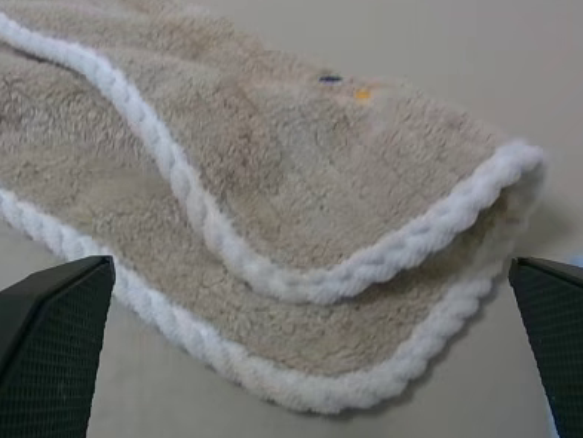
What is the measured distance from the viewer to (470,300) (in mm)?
185

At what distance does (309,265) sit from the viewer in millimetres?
178

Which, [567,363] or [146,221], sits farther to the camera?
[146,221]

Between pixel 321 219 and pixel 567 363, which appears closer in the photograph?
pixel 567 363

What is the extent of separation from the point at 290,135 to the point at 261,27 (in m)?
0.080

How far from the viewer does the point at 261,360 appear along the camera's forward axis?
0.167 meters

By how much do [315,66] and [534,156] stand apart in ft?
0.314

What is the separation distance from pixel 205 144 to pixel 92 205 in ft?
0.144

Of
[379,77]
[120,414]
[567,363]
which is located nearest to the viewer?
[567,363]

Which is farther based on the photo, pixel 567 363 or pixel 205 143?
pixel 205 143

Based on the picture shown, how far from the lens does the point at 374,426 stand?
6.46 inches

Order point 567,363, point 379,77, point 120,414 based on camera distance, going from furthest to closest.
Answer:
point 379,77, point 120,414, point 567,363

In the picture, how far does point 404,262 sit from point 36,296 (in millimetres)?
122

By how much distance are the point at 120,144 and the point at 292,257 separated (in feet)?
0.258

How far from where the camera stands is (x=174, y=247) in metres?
0.187

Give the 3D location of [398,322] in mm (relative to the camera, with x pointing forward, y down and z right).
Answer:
(178, 31, 32)

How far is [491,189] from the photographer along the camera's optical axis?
179 mm

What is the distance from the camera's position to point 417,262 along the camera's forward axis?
176mm

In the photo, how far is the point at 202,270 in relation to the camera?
7.19 inches

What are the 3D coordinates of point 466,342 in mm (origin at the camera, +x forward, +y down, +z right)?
(180, 37, 52)

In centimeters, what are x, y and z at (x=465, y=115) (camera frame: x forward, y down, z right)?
(20.0, -3.5, 5.8)

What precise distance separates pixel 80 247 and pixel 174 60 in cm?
7.8

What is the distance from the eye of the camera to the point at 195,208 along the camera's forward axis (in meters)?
0.185
